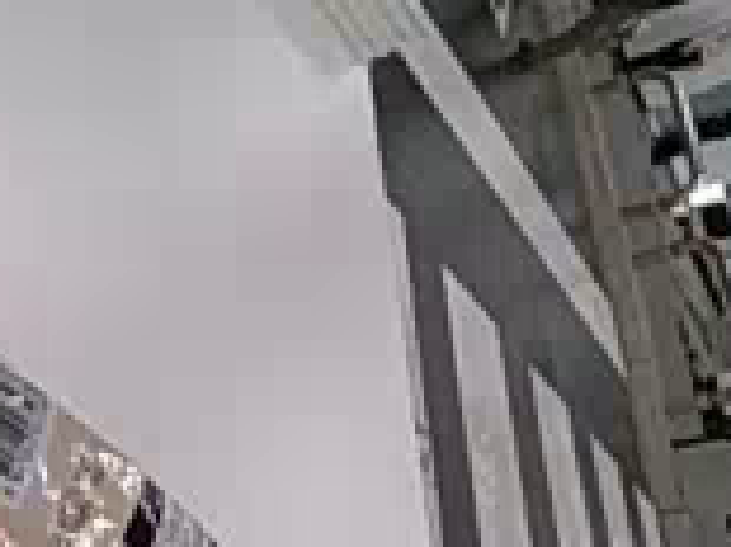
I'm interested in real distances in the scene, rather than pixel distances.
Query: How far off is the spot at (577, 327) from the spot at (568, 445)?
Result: 1.18 m.
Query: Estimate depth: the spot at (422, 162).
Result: 3.77 m.
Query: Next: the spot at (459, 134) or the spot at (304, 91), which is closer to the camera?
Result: The spot at (304, 91).
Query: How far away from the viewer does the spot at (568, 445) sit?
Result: 4.60 m.
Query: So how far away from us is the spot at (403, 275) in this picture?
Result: 3.18 m.
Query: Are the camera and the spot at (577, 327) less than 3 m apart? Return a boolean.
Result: False
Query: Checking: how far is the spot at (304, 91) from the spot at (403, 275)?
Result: 2.58 m.
